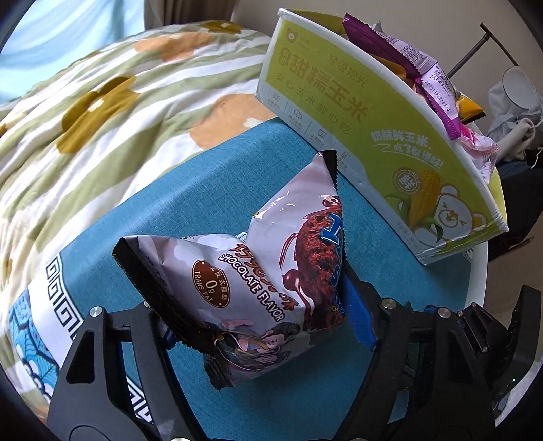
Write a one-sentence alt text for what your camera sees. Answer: A shiny brown and pink snack bag sits between black gripper fingers on a blue patterned cloth, with a cardboard box of packets behind it.
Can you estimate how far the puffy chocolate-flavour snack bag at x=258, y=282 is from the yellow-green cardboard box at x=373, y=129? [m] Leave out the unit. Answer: 0.154
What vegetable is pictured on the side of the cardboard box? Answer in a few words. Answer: an ear of corn
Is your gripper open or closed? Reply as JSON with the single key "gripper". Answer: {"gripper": "open"}
